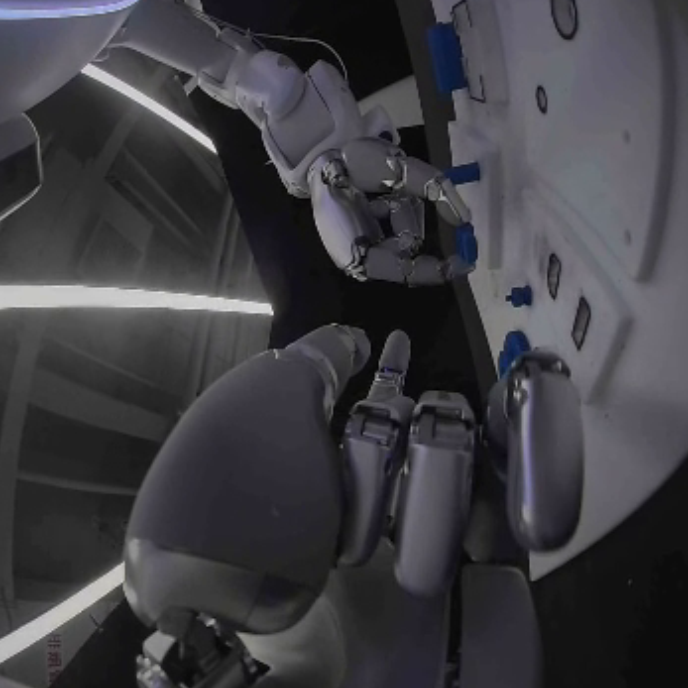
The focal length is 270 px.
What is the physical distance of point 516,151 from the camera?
0.159 m

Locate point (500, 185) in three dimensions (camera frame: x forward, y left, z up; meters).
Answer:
(0.203, -0.137, 0.110)

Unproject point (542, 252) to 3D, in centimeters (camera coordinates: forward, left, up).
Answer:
(14.7, -12.7, 4.8)

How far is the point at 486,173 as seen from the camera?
0.204 m

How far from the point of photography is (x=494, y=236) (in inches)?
8.99

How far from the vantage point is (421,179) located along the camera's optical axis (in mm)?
200

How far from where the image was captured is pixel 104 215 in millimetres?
1850

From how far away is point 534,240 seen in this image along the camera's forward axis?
0.511ft

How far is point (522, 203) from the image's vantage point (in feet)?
0.547

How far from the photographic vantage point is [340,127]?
227mm

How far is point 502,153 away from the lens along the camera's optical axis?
18.5 cm

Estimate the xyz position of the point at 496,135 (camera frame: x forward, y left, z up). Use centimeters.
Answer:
(18.8, -13.1, 14.0)
